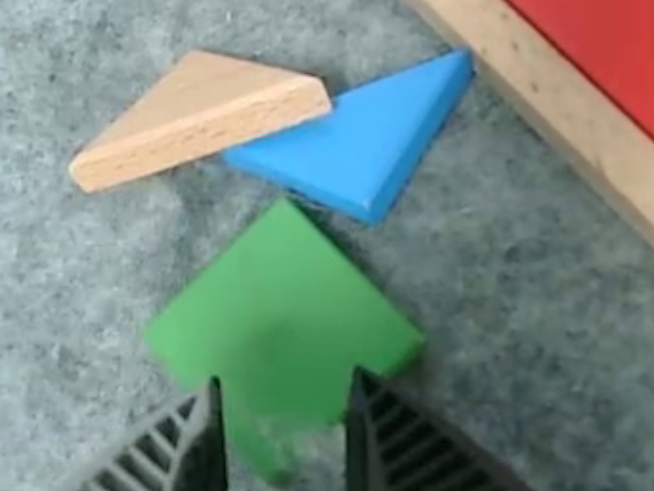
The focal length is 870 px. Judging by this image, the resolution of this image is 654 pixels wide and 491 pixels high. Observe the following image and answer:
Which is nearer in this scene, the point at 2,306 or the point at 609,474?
the point at 609,474

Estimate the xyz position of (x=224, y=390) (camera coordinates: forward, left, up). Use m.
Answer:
(0.137, 0.016, -0.023)

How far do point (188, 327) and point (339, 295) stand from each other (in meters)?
0.025

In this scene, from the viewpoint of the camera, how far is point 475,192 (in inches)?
5.45

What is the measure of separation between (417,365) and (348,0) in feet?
0.208

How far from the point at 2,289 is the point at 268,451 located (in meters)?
0.057

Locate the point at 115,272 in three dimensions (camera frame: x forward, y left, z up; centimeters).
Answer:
(15.1, 3.7, -0.5)

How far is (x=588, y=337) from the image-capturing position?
0.440ft

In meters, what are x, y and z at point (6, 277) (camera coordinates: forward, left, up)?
(0.153, 0.057, -0.006)

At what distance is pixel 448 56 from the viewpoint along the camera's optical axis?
0.139 m

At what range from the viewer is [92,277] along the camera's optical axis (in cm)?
15.1

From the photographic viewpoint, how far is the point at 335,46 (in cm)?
15.0

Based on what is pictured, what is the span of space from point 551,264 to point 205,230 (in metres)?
0.057

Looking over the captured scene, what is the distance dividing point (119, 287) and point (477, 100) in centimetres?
6.8

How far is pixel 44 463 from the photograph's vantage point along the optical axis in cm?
14.7

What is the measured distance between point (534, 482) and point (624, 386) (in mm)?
20

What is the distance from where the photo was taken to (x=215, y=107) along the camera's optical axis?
13.6 centimetres

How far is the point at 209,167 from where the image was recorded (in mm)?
148

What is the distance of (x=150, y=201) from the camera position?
0.496ft
